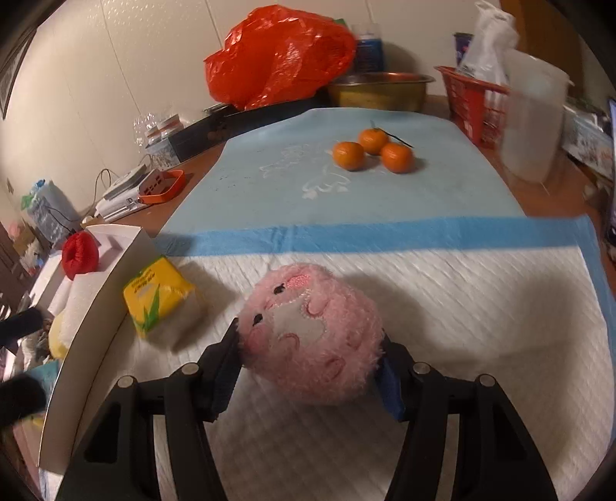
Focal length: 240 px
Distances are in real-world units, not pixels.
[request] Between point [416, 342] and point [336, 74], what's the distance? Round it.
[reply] 36 centimetres
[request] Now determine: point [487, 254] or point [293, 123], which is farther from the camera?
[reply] Point [293, 123]
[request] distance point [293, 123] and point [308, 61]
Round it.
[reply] 11 centimetres
